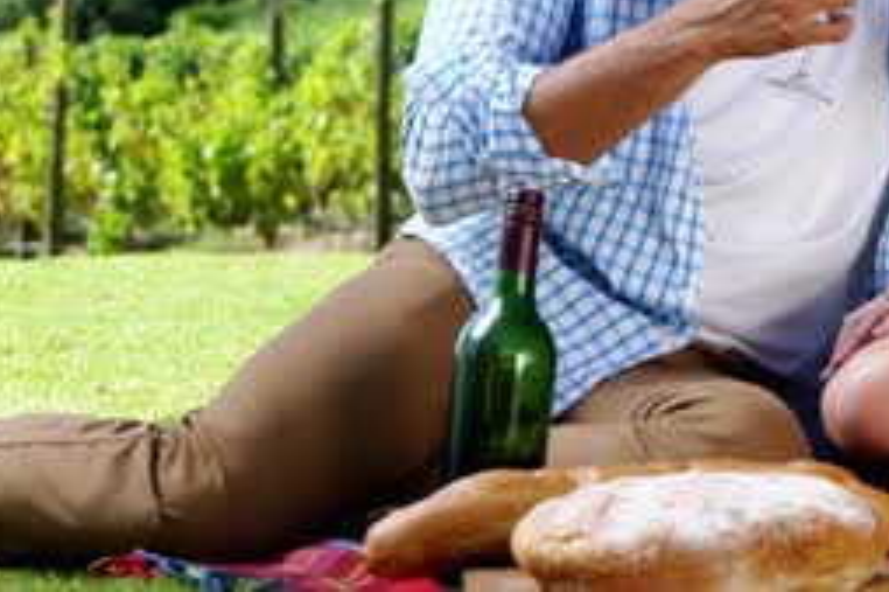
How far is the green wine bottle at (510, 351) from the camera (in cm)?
268.2
